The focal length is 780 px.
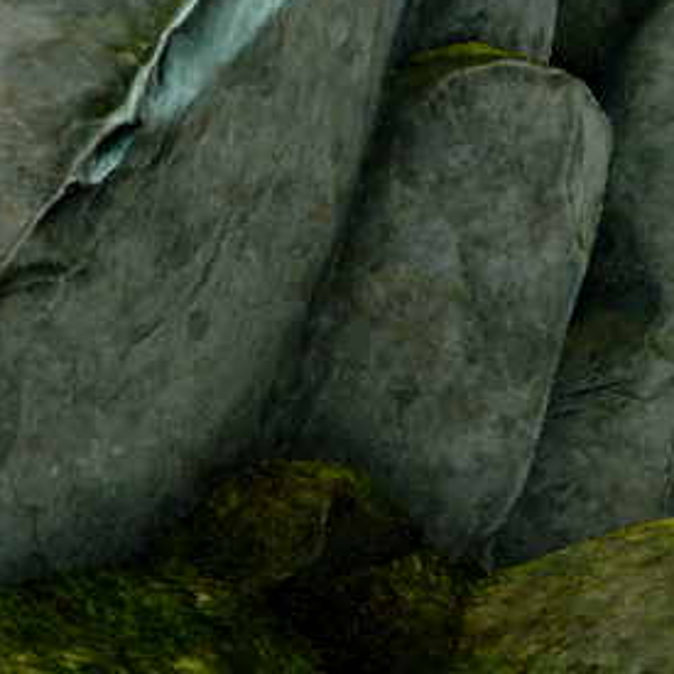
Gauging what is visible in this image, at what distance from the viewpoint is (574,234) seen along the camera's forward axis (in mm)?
5499

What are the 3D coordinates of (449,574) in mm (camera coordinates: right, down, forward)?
(744, 1558, 4916)

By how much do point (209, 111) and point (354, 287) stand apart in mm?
1825

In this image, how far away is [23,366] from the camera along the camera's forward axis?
3045mm

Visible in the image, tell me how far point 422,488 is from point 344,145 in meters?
2.19

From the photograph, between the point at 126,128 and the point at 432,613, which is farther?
the point at 432,613

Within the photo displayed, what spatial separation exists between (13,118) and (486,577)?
3.85 meters

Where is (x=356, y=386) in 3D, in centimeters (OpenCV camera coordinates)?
(16, 33, 504)

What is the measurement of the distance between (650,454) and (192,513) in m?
3.96

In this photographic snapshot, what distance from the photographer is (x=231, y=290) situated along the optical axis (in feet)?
13.0

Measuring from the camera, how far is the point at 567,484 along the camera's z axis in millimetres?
6474

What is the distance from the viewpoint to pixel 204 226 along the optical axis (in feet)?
12.0

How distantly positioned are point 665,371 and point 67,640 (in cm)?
518

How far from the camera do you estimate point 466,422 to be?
521 centimetres

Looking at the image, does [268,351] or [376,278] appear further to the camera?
[376,278]

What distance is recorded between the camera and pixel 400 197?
16.9ft

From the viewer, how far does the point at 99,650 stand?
305 cm

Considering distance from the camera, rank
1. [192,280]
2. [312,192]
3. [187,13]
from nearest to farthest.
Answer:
[187,13], [192,280], [312,192]

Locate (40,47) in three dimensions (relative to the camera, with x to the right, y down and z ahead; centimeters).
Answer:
(-91, -90, 297)

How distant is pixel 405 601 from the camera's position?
171 inches

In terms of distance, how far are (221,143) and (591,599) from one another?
2984 millimetres

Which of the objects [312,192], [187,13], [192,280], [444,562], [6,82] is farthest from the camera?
[444,562]

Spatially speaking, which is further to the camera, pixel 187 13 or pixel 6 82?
pixel 187 13
